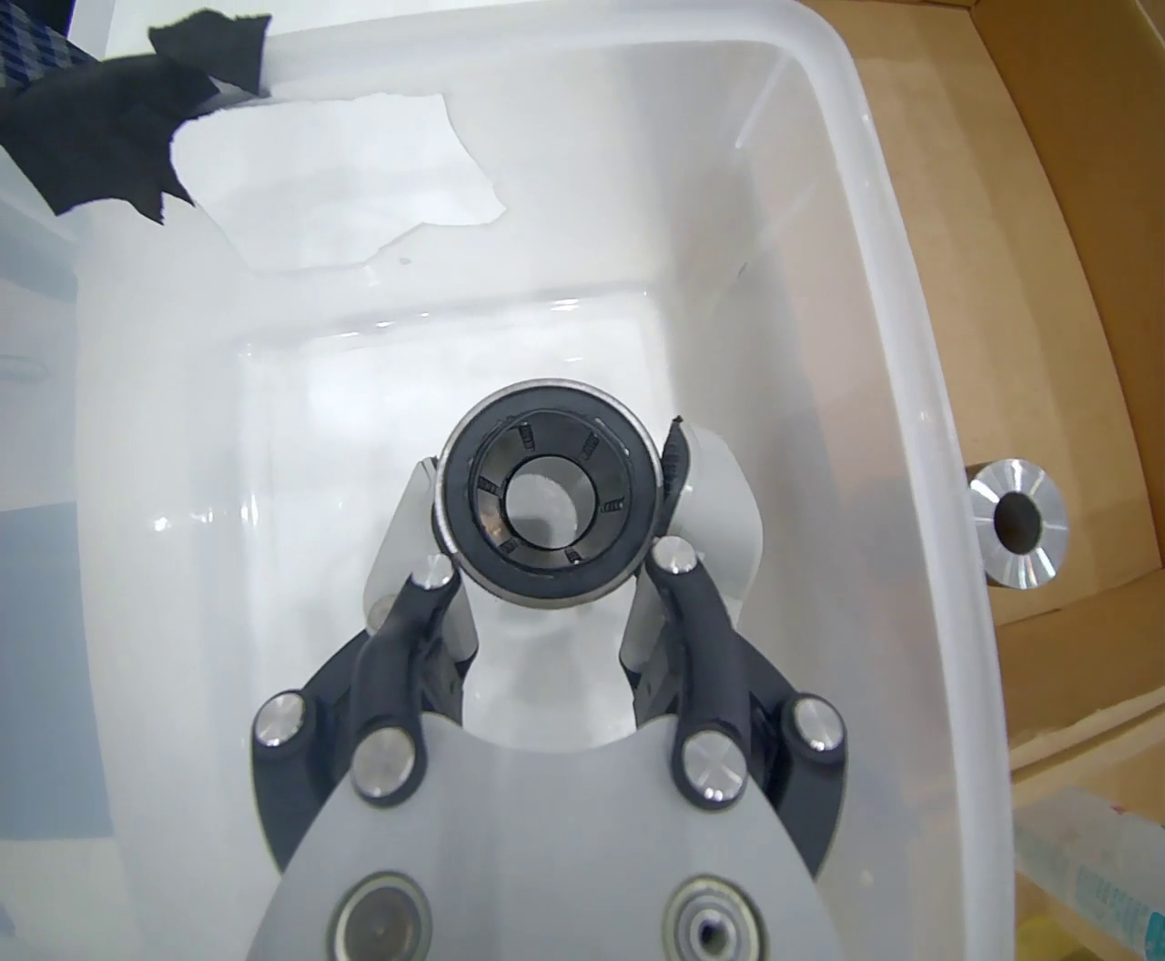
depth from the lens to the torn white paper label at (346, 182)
From the viewpoint of this photo, the torn white paper label at (346, 182) is 0.107 meters away.
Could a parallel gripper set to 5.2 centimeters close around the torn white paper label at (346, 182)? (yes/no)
no
